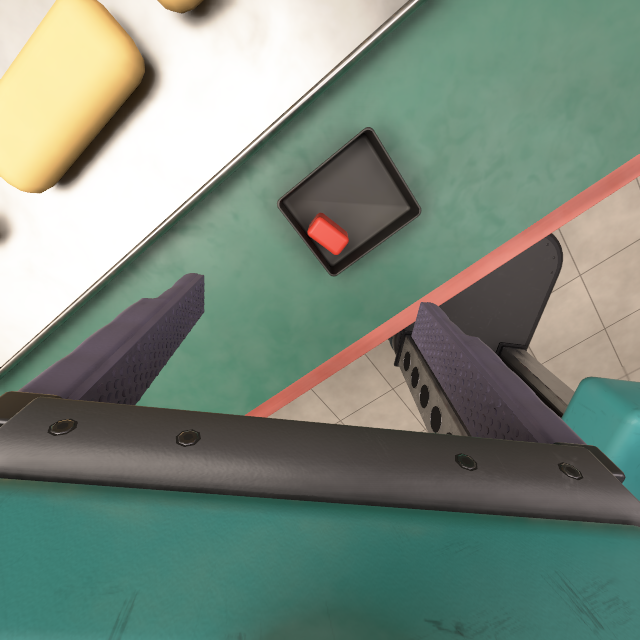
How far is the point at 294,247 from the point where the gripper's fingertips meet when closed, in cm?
29.0

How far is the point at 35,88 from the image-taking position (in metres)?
0.35

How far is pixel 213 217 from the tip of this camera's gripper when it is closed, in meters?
0.32

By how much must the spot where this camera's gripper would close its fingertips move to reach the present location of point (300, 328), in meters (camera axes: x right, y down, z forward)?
(-0.026, 0.021, 0.322)

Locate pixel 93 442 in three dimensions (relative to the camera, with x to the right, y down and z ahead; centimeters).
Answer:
(-4.3, 2.3, 6.5)

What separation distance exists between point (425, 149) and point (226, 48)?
259 mm

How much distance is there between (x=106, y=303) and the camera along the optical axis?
1.669 ft

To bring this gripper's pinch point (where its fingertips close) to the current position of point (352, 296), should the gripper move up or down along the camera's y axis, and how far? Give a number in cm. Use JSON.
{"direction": "up", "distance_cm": 2.7}

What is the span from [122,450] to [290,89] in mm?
446

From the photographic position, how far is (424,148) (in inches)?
17.09

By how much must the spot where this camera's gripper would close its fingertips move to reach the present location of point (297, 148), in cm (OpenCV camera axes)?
(-2.4, -20.8, 22.4)

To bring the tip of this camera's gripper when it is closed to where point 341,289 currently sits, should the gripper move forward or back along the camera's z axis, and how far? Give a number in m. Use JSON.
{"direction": "forward", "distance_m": 0.298}

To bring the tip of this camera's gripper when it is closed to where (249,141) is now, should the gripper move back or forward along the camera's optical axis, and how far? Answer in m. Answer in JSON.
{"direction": "forward", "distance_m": 0.212}

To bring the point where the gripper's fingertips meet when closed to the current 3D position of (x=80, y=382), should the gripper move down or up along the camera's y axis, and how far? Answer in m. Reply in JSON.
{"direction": "down", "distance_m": 0.026}

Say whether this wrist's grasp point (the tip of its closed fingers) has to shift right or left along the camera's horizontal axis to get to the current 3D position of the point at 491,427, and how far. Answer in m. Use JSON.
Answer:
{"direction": "right", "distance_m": 0.067}

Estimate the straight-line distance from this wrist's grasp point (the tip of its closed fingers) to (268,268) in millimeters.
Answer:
300

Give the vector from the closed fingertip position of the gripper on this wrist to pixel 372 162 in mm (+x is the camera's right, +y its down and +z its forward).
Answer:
(71, -193, 229)

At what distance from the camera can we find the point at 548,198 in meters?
0.46

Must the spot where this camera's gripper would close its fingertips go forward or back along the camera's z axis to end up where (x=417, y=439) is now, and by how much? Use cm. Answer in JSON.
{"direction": "back", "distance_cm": 13.0}

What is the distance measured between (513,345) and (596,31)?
981mm
